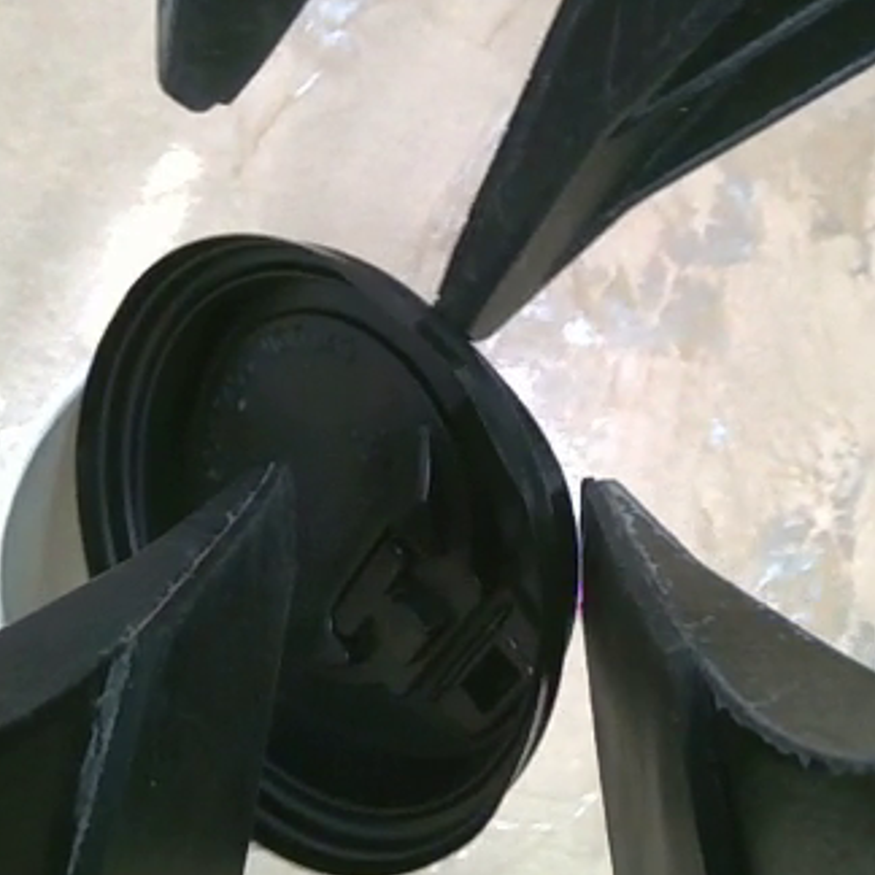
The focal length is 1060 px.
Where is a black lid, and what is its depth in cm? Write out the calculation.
Pixel: (249, 355)
Opposite edges: (165, 261), (500, 797)
Size in pixels = √((500 − 165)² + (797 − 261)²) = 632 px
Real size ≈ 9.1 cm
Depth = focal length × real size / size in pixels = 1060 × 9.1 / 632 = 15.3 cm
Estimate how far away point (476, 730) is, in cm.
14.9
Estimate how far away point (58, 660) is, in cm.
8.2
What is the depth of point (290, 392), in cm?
16.2
